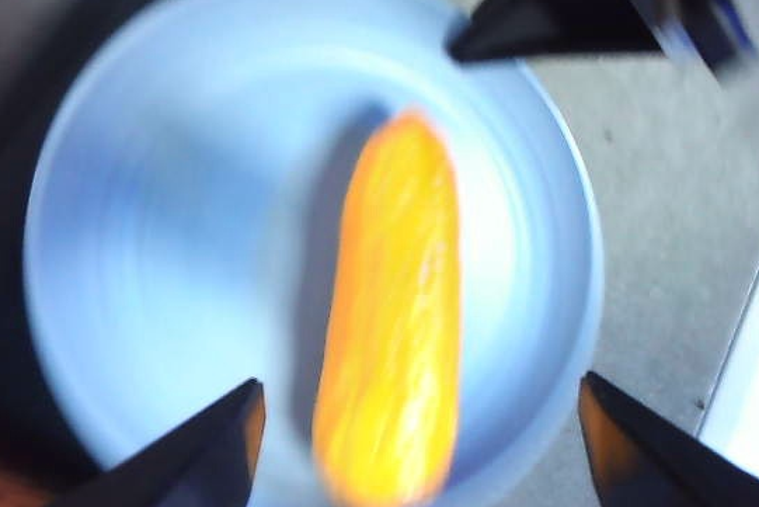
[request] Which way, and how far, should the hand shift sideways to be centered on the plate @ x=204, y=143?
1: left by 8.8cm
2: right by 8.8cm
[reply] 1
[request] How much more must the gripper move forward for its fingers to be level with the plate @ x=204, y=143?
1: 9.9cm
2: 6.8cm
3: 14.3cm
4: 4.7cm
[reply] 3
